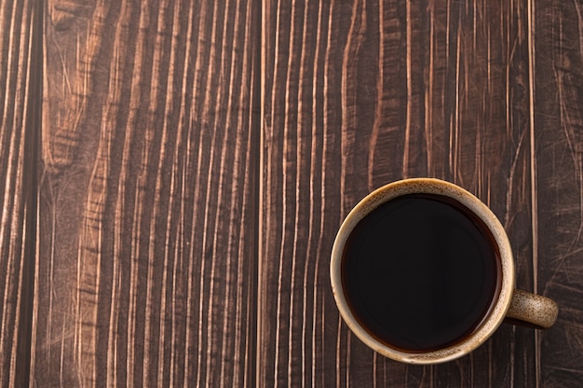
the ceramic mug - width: 3.6 inches.
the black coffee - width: 3.0 inches.
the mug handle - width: 0.6 inches.
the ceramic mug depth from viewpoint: 24.4 inches.
